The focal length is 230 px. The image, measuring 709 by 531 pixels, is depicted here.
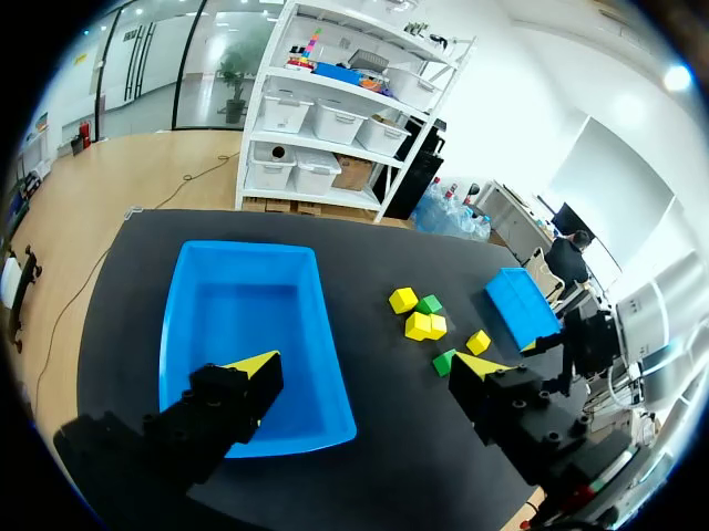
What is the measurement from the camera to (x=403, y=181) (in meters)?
1.755

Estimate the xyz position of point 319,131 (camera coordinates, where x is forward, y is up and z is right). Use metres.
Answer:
(1.205, 0.840, -0.276)

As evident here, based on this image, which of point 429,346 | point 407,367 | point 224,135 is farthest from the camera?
point 224,135

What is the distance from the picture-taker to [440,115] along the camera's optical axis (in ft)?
5.858

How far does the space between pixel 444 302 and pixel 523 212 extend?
240.8 cm

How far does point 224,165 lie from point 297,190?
83.2cm

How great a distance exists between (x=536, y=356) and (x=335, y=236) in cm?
58.1

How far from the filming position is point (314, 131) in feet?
4.170

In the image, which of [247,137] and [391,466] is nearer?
[391,466]

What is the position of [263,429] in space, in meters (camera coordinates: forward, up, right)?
(0.187, -0.169, -0.108)

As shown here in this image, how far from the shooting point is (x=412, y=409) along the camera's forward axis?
0.884 ft

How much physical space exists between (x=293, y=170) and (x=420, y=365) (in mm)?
1530

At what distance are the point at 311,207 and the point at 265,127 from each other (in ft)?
2.314

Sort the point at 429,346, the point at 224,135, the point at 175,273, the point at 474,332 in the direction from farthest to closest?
1. the point at 224,135
2. the point at 474,332
3. the point at 429,346
4. the point at 175,273

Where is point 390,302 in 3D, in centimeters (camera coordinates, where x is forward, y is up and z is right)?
(38.5, -5.3, 4.2)

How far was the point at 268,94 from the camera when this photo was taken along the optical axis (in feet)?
3.261

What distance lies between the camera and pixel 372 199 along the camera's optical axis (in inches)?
71.44

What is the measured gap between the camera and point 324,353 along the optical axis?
0.743 feet

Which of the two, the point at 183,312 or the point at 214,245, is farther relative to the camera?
the point at 214,245

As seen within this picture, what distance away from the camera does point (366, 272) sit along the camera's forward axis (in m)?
0.411

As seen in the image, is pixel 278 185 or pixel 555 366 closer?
pixel 555 366

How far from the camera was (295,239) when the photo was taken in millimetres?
395

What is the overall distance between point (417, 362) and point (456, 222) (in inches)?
66.00
